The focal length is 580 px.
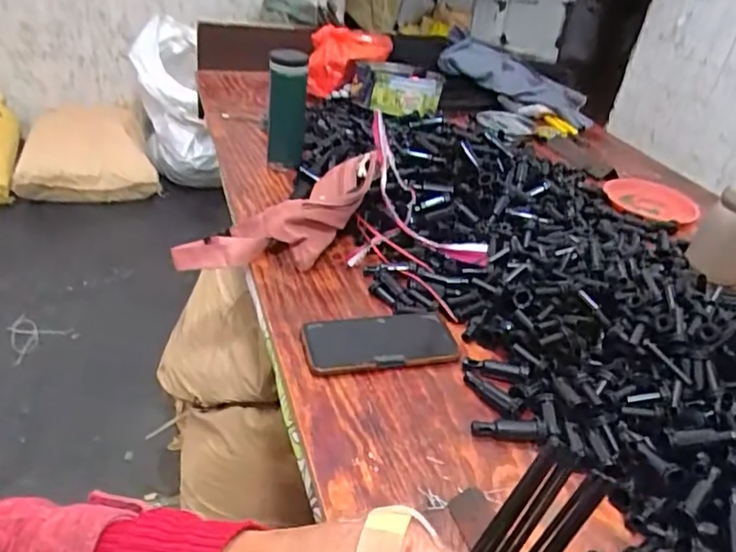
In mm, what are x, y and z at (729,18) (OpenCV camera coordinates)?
(1474, -1047, 2361)

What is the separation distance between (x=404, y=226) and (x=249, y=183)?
1.014ft

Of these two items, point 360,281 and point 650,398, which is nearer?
point 650,398

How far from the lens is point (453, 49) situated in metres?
1.576

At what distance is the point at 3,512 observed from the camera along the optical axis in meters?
0.299

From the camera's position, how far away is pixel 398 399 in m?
0.567

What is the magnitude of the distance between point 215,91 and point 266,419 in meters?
0.845

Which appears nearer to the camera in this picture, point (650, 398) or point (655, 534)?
point (655, 534)

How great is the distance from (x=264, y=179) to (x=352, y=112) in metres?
0.358

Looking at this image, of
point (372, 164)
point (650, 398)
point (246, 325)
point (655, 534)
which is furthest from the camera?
point (246, 325)

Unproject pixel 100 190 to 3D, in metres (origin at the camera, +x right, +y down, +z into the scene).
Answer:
(-1.218, -0.390, 2.623)

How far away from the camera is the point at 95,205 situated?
101.60 inches

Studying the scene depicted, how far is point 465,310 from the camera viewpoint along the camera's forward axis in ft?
2.247

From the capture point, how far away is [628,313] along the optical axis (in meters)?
0.611

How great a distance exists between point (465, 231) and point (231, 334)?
465mm

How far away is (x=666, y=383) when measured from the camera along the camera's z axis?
1.860 feet

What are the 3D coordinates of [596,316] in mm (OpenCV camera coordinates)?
(248, 44, 627)

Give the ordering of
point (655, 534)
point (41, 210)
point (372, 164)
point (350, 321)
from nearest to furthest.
point (655, 534)
point (350, 321)
point (372, 164)
point (41, 210)

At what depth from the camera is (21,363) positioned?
164.1 centimetres

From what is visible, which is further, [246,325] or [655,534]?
[246,325]

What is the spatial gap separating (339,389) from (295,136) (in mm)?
631

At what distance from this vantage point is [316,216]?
0.736m

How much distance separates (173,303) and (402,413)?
60.00 inches
